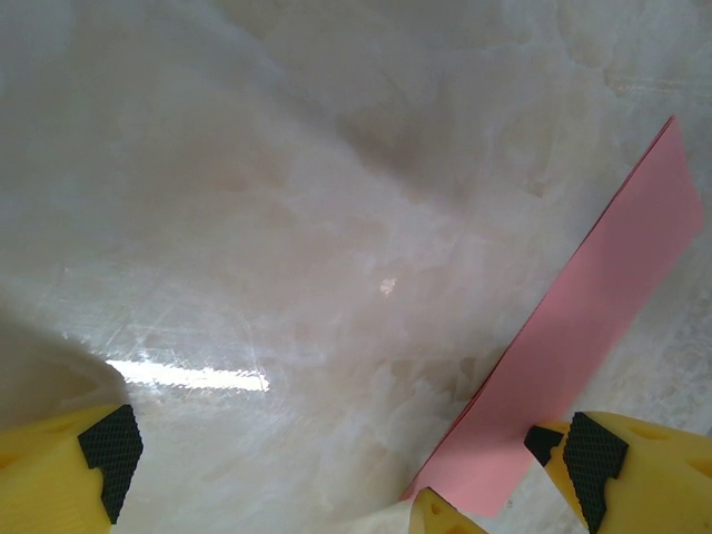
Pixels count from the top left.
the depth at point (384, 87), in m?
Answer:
That's 0.101 meters.
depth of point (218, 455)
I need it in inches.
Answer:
About 4.6 inches from the camera.
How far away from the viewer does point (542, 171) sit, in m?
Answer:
That's 0.147 meters.
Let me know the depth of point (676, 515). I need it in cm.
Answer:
6.4 centimeters or so.
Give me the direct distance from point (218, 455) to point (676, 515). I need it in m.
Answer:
About 0.100 meters, straight-line.
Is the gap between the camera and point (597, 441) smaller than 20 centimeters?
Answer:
yep
